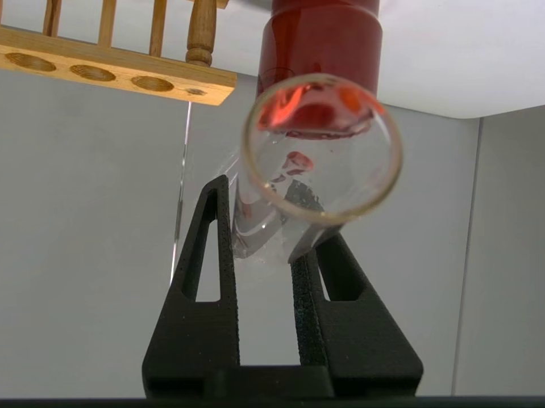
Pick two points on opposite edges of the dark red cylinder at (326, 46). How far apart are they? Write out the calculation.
Physical size ≈ 7.3 cm
Edges: (262, 46), (380, 47)
Size in the image = sqrt((380 - 262)^2 + (47 - 46)^2) = 118 px
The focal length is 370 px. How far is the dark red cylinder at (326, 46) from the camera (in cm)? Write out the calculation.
Distance from the camera = focal length * physical size / size in the image = 370 * 7.3 / 118 = 22.9 cm
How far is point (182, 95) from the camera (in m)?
0.206
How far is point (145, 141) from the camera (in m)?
0.399
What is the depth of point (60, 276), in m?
0.386
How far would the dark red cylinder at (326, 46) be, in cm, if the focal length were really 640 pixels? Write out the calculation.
Distance from the camera = focal length * physical size / size in the image = 640 * 7.3 / 118 = 39.6 cm
